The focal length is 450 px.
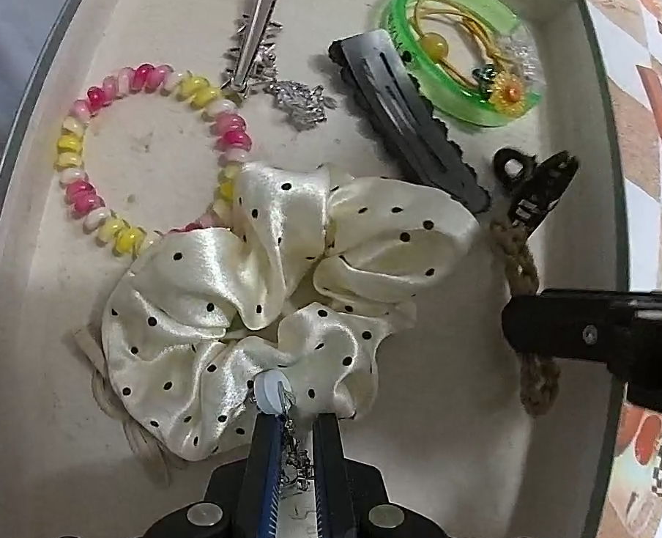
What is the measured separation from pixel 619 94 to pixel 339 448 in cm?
25.9

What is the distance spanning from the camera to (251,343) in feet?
0.391

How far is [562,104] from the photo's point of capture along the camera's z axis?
0.190m

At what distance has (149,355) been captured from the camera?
118mm

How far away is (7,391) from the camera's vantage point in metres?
0.112

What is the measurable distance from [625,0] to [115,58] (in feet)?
1.170

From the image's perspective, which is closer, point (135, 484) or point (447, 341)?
point (135, 484)

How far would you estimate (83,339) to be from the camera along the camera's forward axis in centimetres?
12.5

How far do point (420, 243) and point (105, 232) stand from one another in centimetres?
9.6

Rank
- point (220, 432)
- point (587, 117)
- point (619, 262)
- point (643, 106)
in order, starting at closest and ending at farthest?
point (220, 432), point (619, 262), point (587, 117), point (643, 106)

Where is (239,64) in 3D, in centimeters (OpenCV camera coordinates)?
(-3.2, -7.4, 14.9)

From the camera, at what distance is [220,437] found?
0.393 ft

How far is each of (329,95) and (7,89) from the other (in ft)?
1.820

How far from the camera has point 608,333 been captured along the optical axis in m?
0.101

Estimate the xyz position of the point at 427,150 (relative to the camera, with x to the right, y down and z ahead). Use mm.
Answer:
(35, -43, 160)

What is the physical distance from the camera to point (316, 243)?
12.2 centimetres

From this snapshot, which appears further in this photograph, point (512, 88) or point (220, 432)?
point (512, 88)

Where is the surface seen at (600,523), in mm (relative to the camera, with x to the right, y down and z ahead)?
(103, 91, 128)

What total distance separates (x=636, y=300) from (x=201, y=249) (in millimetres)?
113

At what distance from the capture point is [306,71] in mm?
160

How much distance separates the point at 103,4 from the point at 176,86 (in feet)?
0.159

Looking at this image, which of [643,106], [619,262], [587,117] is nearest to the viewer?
[619,262]

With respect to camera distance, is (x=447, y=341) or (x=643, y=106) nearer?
(x=447, y=341)
